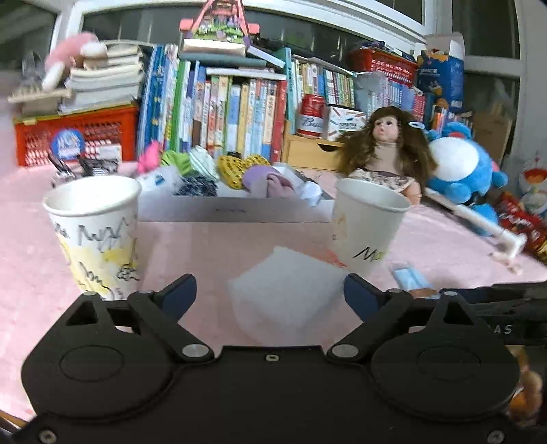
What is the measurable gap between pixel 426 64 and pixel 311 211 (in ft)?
2.600

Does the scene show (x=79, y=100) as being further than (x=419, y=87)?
No

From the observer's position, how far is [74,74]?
0.383 metres

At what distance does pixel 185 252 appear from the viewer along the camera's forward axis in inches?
9.94

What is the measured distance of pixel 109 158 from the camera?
1.645 ft

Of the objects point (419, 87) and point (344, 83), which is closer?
point (344, 83)

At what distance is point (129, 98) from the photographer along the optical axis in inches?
17.78

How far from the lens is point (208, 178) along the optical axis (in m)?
0.438

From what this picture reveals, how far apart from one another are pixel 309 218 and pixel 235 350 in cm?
30.1

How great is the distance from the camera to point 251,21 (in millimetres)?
668

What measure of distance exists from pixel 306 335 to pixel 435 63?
3.058 feet

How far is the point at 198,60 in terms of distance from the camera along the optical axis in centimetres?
51.3

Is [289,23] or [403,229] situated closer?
[403,229]

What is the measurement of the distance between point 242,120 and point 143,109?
255mm

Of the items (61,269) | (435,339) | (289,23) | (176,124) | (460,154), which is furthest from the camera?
(289,23)

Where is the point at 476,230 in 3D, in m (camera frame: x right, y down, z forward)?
(0.444, 0.034, 0.424)

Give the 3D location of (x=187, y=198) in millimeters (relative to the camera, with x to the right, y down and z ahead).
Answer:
(-102, -19, 296)

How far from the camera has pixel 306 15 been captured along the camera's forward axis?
650 mm

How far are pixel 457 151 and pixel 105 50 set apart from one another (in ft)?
2.763

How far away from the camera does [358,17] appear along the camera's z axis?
2.212 ft

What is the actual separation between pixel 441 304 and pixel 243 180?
1.249ft

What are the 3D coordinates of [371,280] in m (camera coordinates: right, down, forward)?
(0.104, 0.069, 0.247)

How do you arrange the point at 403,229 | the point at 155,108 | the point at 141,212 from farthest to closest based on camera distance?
the point at 155,108
the point at 403,229
the point at 141,212
